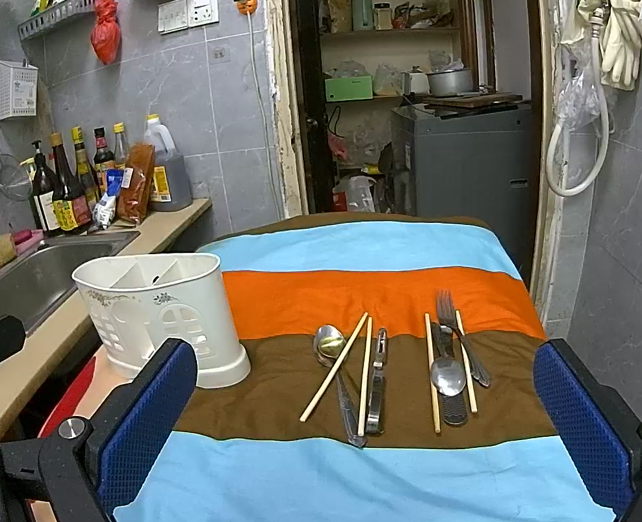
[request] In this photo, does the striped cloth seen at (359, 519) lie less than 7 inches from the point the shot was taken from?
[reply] no
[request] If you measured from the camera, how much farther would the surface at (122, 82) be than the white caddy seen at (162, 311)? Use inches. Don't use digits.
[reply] twenty-three inches
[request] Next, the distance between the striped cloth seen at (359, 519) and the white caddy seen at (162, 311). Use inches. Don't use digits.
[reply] ten inches
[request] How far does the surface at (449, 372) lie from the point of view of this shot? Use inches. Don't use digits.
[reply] fourteen inches
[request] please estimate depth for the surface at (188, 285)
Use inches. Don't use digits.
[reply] fourteen inches
